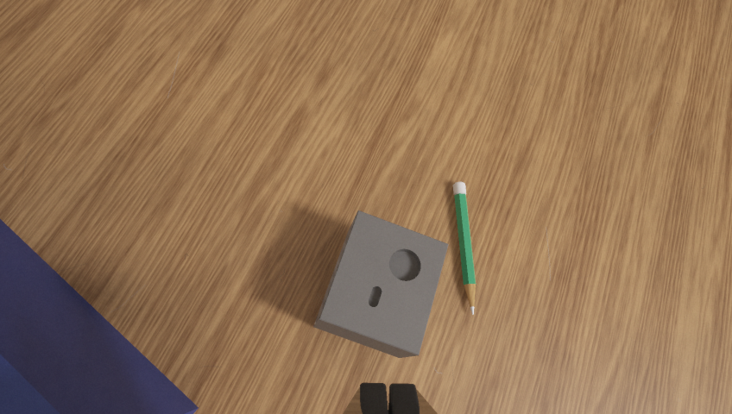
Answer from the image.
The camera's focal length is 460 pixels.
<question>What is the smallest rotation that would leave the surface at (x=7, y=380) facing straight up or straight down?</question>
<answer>0 deg.</answer>
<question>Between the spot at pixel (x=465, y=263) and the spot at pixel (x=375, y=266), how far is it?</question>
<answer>7 centimetres.</answer>
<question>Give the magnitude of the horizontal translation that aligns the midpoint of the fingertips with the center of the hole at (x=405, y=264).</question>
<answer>7 centimetres.</answer>
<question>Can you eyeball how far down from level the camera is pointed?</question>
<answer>68 deg.</answer>
